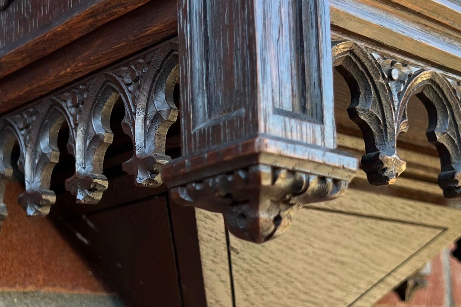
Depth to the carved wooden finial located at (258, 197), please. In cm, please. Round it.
48

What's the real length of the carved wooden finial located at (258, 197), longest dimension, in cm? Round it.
6

